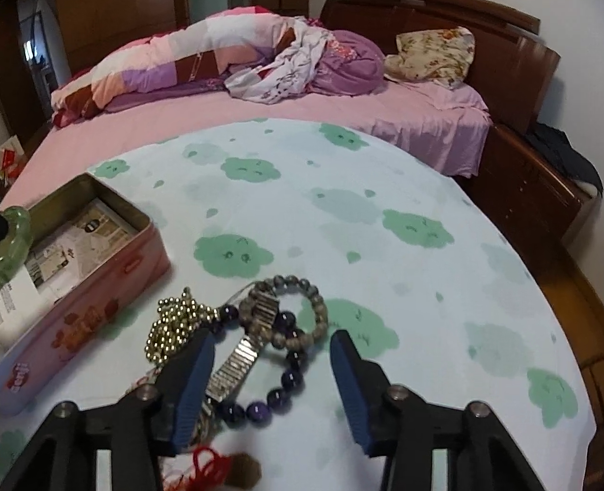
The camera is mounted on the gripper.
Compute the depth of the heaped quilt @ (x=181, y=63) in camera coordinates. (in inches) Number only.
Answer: 33.6
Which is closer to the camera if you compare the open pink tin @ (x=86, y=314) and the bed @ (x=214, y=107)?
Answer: open pink tin
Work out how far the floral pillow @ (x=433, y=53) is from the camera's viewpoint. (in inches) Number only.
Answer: 42.2
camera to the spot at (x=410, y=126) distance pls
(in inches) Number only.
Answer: 35.0
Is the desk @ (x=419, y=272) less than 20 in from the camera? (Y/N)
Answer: Y
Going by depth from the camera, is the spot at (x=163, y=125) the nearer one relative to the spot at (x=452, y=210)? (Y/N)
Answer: N
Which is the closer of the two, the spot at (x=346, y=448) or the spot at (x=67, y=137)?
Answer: spot at (x=346, y=448)
